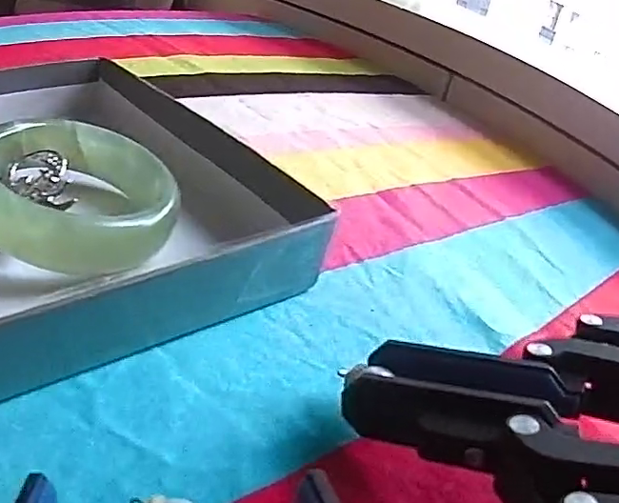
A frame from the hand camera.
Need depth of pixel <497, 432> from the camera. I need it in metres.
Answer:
roughly 0.128 m
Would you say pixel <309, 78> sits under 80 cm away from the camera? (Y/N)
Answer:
Y
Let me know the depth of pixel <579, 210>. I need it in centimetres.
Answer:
roughly 39.9 cm
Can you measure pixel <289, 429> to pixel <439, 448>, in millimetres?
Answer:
roughly 45 mm
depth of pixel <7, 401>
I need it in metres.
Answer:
roughly 0.135 m
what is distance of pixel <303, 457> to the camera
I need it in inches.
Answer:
roughly 5.9 in
